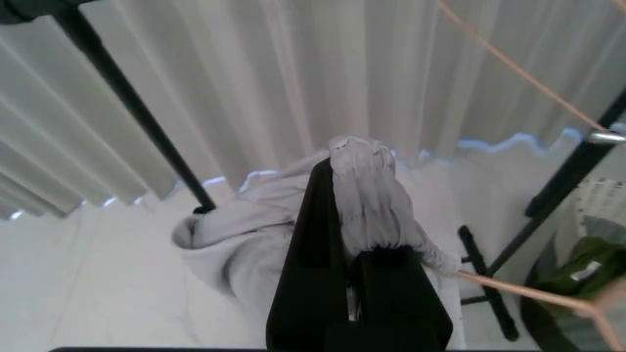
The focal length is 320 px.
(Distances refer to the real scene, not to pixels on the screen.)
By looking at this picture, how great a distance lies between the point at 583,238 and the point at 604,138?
1.021 feet

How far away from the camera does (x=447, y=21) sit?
98.9cm

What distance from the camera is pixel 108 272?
1.365 metres

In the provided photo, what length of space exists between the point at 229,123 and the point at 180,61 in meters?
0.322

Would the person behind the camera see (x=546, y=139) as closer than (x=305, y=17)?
No

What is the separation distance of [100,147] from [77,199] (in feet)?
1.521

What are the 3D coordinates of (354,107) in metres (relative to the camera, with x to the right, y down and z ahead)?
(0.173, -0.279, 1.257)

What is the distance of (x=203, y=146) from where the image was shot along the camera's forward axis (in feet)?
4.327

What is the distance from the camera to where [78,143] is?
123.5 centimetres

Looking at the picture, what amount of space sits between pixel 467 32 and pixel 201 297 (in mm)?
1349

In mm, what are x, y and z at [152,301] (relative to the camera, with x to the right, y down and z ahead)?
(-637, 499, 1269)

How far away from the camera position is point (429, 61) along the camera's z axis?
106.2 centimetres

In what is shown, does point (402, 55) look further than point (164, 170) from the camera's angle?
No

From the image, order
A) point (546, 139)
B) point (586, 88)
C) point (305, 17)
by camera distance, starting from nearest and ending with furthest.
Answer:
1. point (305, 17)
2. point (586, 88)
3. point (546, 139)

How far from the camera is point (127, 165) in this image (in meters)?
1.337

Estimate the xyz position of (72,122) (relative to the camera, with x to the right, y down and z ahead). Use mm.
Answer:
(-878, -204, 1160)

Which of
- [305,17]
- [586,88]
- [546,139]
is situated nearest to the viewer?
[305,17]

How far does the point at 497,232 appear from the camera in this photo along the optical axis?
49.21 inches

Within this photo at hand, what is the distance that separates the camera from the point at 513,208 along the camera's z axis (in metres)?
1.301

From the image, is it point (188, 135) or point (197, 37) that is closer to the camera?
point (197, 37)

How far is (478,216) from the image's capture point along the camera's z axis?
1.298m

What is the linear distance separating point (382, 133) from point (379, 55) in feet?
1.258

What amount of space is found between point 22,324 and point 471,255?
1797 millimetres
